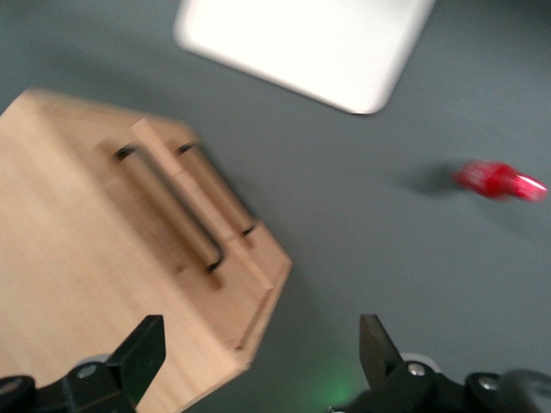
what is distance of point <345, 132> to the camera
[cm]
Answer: 57.0 centimeters
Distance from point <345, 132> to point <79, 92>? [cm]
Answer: 51.8 centimeters
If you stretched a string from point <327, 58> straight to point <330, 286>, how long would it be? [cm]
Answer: 40.7 centimeters
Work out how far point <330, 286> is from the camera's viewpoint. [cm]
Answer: 62.5 centimeters
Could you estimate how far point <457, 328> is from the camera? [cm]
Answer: 59.7 centimeters
